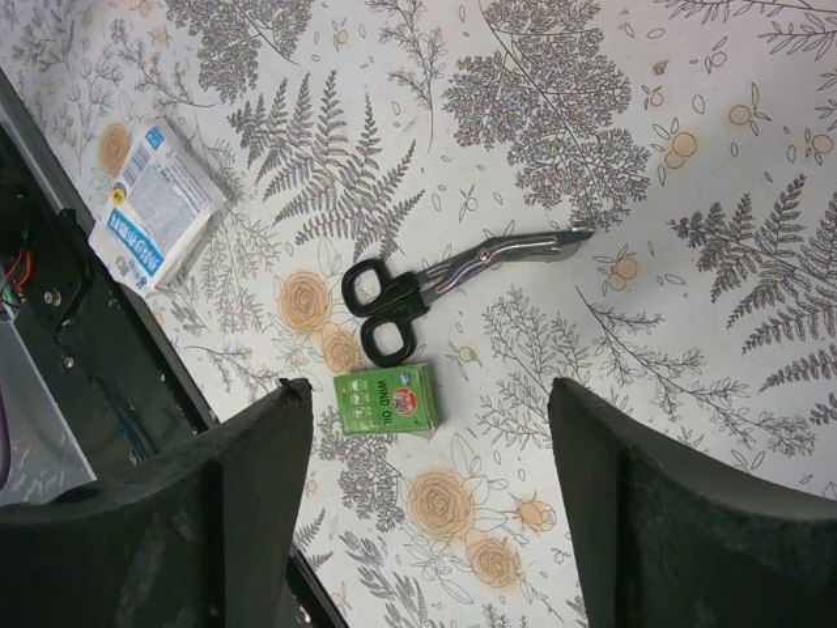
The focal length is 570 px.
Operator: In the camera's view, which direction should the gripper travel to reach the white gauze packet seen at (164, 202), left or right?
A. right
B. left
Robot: B. left
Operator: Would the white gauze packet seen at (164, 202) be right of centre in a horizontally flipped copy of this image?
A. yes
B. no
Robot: A. yes
